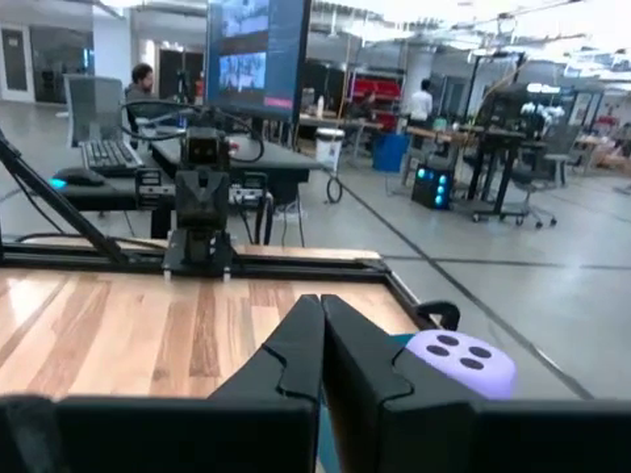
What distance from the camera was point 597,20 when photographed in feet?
17.36

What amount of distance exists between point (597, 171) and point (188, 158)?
22.416 ft

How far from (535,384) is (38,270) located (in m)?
2.15

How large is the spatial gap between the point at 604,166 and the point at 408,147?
2616 millimetres

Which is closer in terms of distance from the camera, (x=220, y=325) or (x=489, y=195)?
(x=220, y=325)

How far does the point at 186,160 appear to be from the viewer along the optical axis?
2.014 ft

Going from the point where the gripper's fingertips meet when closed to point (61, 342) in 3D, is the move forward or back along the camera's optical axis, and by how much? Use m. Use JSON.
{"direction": "forward", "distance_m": 0.423}

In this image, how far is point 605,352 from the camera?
8.121 feet

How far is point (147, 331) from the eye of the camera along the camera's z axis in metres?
0.59

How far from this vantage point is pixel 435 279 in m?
3.13

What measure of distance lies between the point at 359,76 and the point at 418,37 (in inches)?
35.49

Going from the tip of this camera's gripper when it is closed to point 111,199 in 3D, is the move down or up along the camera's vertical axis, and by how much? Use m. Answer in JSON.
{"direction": "up", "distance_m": 0.110}

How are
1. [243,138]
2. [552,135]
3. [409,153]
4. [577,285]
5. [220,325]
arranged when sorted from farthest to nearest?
1. [409,153]
2. [552,135]
3. [577,285]
4. [243,138]
5. [220,325]

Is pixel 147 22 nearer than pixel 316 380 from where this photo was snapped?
No

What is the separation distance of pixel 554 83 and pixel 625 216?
187.0cm

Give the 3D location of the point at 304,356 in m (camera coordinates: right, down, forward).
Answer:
(-0.002, 0.020, 0.071)

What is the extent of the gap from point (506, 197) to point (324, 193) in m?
2.22

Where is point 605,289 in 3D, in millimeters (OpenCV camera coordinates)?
(2176, 402, 3387)

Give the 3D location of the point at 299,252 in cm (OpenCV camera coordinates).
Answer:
(-3.8, 3.6, 93.3)

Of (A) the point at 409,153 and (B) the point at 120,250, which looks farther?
(A) the point at 409,153

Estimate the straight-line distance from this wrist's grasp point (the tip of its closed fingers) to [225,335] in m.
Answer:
0.53

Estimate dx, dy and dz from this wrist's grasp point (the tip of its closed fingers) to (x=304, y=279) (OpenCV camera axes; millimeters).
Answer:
(-25, 64, 717)

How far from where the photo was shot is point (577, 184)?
252.19 inches

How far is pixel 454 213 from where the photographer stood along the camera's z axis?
199.16 inches

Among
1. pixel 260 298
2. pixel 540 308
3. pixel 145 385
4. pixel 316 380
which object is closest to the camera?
pixel 316 380

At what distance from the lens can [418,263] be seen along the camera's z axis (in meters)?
3.40

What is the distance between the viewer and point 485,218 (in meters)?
4.97
